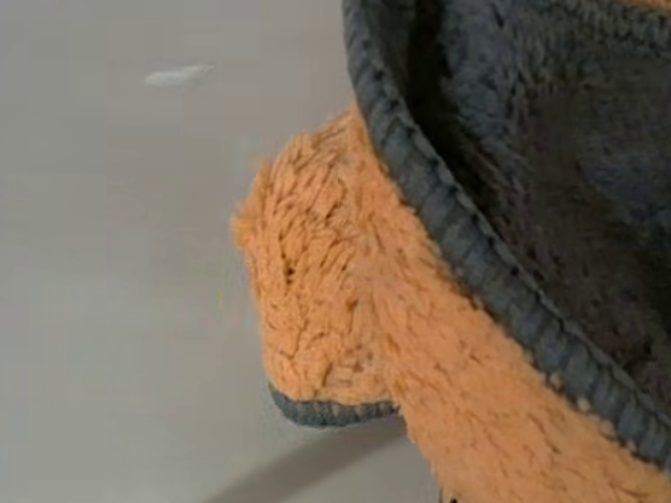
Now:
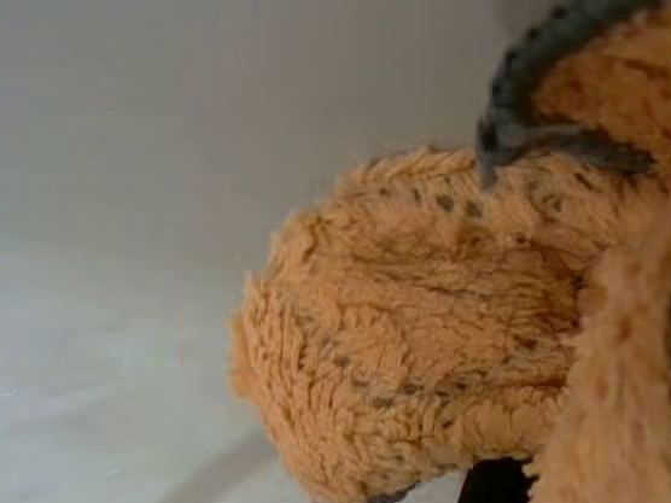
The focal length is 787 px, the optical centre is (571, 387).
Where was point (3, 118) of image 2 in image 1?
out of view
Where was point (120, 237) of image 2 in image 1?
out of view
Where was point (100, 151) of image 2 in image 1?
out of view
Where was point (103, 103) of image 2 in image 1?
out of view
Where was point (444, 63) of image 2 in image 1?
out of view
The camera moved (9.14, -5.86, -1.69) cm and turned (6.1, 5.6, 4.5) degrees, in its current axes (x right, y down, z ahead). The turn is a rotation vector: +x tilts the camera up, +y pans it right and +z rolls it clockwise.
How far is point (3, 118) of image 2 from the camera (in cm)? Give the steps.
Match in image 1: out of view, so can't triangulate
Estimated depth: about 11.6 cm
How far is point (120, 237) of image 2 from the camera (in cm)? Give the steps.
Match in image 1: out of view, so can't triangulate
Estimated depth: about 13.0 cm
